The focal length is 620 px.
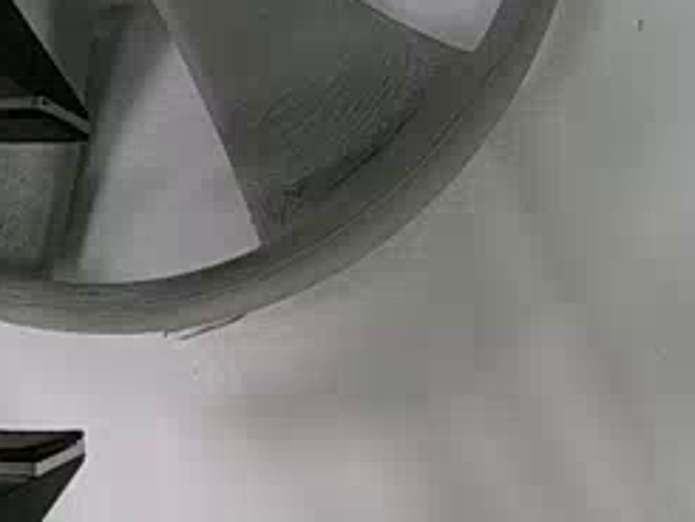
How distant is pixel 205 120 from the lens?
0.225 metres

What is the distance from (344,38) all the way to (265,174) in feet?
0.167

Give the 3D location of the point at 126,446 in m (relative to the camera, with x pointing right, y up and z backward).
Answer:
(-0.082, -0.069, -0.226)

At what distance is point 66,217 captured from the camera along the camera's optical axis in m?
0.224

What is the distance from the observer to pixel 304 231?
18.2 cm

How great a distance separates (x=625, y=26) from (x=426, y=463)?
16.9 cm

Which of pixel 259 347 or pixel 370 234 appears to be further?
pixel 259 347

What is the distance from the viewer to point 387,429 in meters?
0.215

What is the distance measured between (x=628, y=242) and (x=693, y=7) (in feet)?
0.281

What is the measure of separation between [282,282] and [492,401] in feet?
0.288

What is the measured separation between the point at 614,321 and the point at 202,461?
0.507ft

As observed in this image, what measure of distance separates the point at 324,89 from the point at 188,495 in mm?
152

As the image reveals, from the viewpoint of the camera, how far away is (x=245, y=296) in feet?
0.592

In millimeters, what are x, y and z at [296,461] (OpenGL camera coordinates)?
(-18, -72, -218)

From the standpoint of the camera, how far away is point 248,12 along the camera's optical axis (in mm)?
197

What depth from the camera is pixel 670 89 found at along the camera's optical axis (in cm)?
21.3

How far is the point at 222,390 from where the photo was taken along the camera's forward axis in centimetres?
22.3

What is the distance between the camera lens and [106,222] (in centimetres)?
22.8

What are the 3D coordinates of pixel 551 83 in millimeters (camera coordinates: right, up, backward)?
(72, 63, -218)

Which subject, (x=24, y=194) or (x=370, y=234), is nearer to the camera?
(x=370, y=234)
